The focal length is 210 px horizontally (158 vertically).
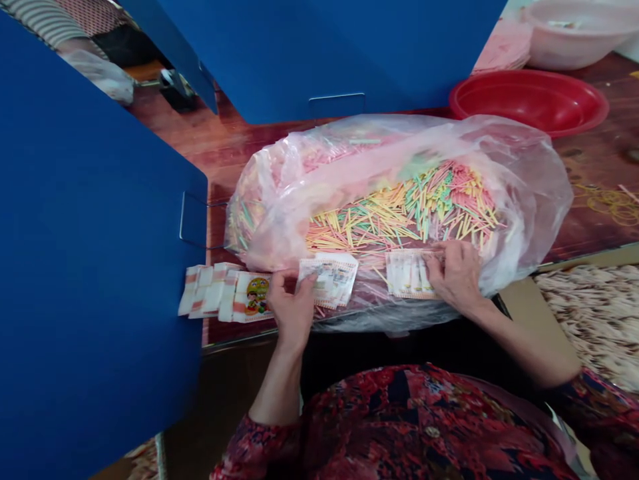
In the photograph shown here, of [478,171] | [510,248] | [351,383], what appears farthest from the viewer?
[478,171]

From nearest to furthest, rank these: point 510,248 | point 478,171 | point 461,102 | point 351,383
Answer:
point 351,383, point 510,248, point 478,171, point 461,102

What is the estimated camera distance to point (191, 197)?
0.482m

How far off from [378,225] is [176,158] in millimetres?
452

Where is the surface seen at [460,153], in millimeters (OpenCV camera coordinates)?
(274, -222, 366)

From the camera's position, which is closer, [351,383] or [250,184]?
[351,383]

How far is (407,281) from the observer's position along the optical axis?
0.334 m

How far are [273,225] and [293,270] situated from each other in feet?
0.333

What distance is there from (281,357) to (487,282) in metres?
0.360

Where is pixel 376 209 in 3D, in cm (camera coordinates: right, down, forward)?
(12.2, -8.7, 42.6)

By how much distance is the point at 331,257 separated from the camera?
1.273ft

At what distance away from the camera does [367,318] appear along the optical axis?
347mm

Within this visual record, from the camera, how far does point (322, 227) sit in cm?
40.9

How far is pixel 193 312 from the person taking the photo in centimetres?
35.6

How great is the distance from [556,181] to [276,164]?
49.0 centimetres

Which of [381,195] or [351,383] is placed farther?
[381,195]

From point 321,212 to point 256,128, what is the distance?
1.555ft

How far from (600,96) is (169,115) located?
1132 mm

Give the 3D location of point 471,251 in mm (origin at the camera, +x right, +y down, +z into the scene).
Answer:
(247, 26, 306)

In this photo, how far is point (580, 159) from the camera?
0.404 meters

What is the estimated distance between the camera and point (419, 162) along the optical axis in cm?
39.4

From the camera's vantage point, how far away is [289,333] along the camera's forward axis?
0.939 ft

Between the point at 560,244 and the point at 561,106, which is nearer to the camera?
the point at 560,244
